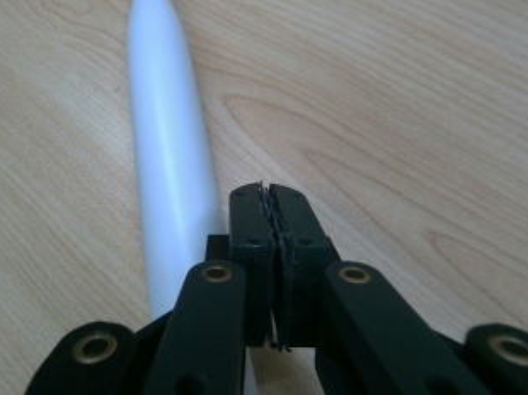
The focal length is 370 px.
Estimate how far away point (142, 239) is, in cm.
12.6
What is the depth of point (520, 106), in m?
0.140
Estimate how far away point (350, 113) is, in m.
0.142
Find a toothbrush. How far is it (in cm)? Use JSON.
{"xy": [166, 147], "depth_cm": 12.7}
